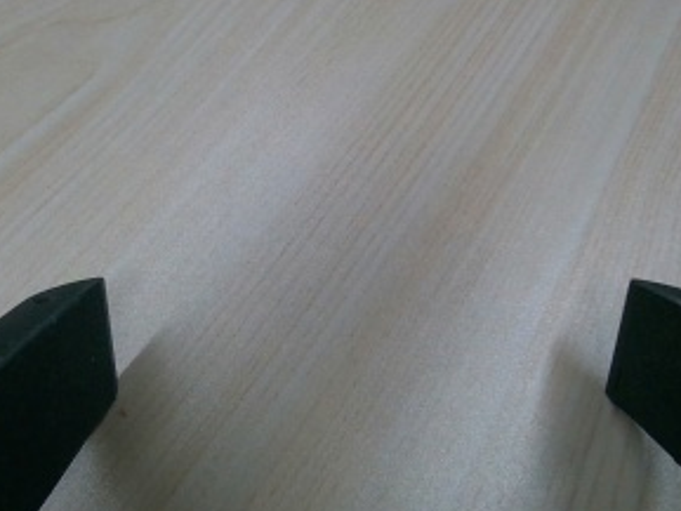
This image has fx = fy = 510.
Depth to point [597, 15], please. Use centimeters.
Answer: 14.8 cm.
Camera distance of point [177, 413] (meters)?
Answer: 0.094 m.
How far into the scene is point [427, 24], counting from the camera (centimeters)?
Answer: 14.4 cm.
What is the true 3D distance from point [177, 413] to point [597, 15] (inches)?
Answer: 6.0 in.
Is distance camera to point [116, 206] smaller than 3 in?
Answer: No.
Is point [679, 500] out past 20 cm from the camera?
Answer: No.
